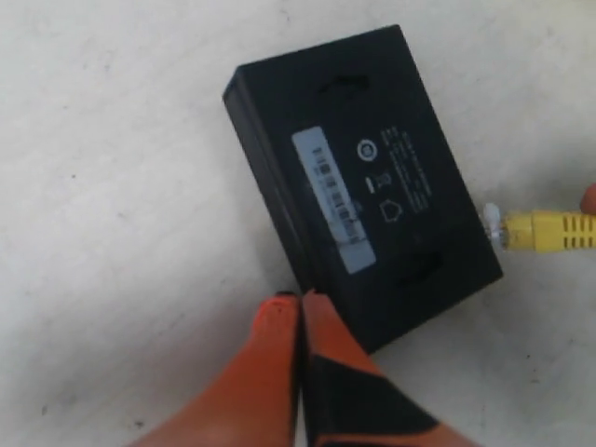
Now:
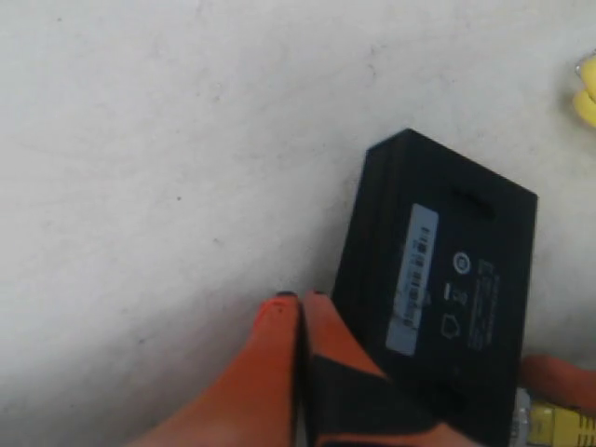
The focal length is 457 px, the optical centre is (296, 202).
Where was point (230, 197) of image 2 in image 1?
[132, 169]
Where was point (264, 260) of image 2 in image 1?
[175, 230]
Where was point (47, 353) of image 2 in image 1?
out of view
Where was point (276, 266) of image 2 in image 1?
[189, 235]
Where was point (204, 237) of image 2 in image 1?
[106, 213]
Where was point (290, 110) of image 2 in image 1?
[192, 71]
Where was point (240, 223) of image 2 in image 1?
[146, 194]
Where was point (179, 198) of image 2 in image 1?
[74, 176]
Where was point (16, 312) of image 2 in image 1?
out of view
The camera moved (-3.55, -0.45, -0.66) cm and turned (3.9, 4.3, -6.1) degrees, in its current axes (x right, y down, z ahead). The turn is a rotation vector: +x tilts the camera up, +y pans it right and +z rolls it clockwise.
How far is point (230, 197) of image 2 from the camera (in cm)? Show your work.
In image 1: (132, 169)
Lens distortion: small
Corrected for the turn = (132, 169) rotated by (-3.9, -4.3, 6.1) degrees = (96, 180)
Shift in x = 96 - 230 = -134 px
Pixels from centre = 96 - 296 = -200 px
Depth = (focal length * move right - pixels from centre * move ahead) / shift = (457 * (-3.55) - (-200) * (-0.66)) / (-134) = (-1622.35 - 132) / (-134) = -1754.35 / (-134) = 13.1 cm
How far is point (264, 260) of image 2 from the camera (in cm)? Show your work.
In image 1: (175, 230)
Lens distortion: small
Corrected for the turn = (175, 230) rotated by (-3.9, -4.3, 6.1) degrees = (133, 247)
Shift in x = 133 - 264 = -131 px
Pixels from centre = 133 - 296 = -163 px
Depth = (focal length * move right - pixels from centre * move ahead) / shift = (457 * (-3.55) - (-163) * (-0.66)) / (-131) = (-1622.35 - 107.58) / (-131) = -1729.93 / (-131) = 13.2 cm
